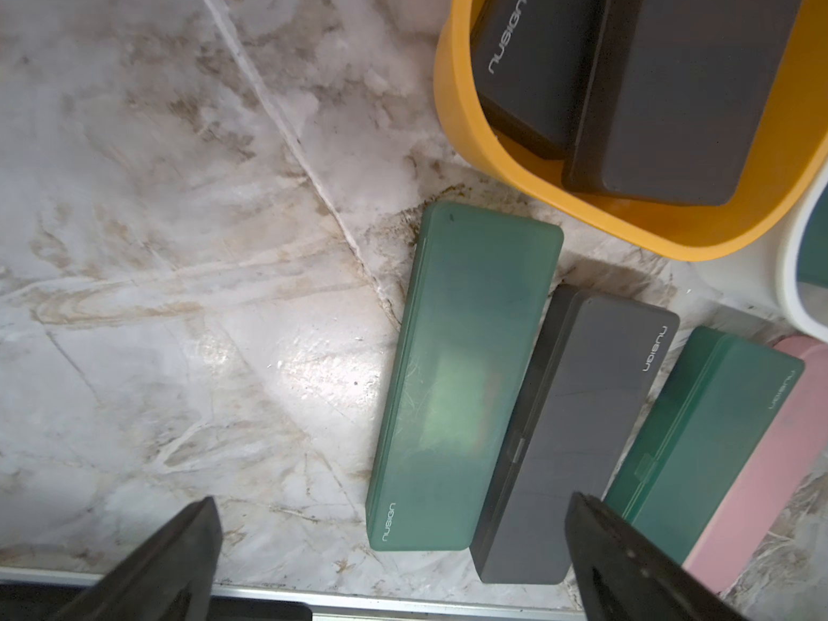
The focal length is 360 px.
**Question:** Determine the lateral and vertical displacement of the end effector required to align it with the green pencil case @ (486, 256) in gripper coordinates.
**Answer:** right by 0.046 m, then up by 0.031 m

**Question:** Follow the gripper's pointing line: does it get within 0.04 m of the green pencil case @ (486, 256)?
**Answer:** no

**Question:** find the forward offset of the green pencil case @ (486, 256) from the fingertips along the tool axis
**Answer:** roughly 0.107 m

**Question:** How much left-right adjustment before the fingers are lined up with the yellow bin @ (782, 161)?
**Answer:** right by 0.163 m

